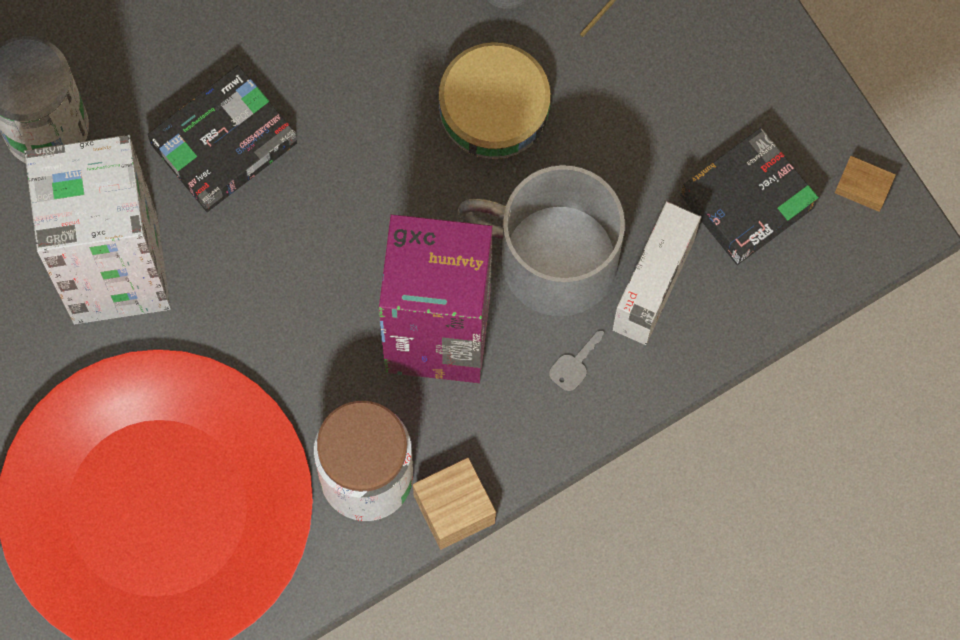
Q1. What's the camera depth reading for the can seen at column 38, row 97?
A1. Around 2.20 m

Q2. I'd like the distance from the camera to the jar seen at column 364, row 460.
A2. Around 2.14 m

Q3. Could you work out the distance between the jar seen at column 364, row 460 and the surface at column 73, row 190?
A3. Around 0.28 m

